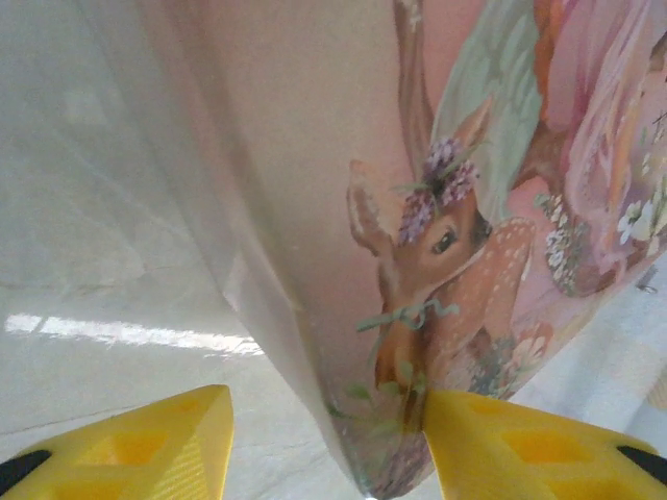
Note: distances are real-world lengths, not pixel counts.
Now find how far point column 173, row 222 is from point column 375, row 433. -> 8.7 cm
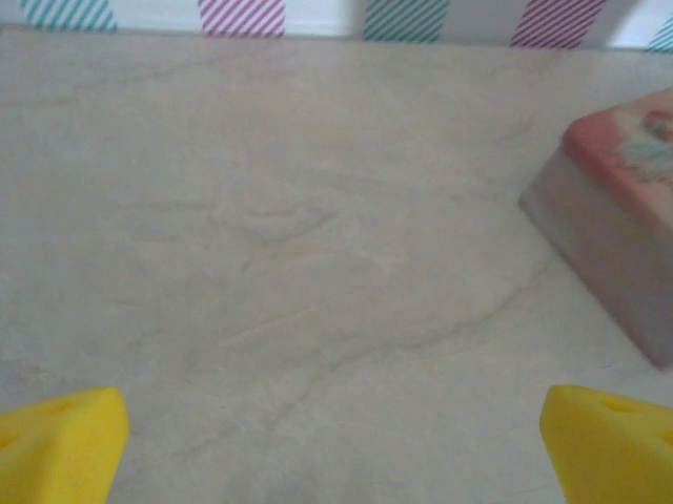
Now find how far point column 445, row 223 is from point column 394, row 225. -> 4.3 cm
